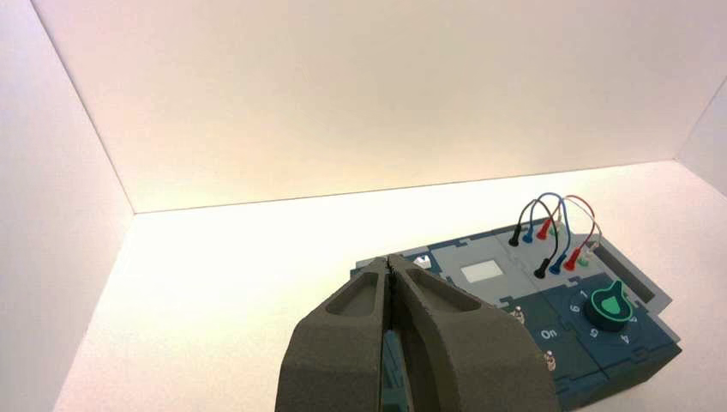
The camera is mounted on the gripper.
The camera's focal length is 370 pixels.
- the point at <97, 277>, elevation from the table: 0.9 in
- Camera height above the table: 17.8 in
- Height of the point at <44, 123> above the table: 9.0 in
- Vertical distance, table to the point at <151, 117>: 7.2 in
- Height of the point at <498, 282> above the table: 3.4 in
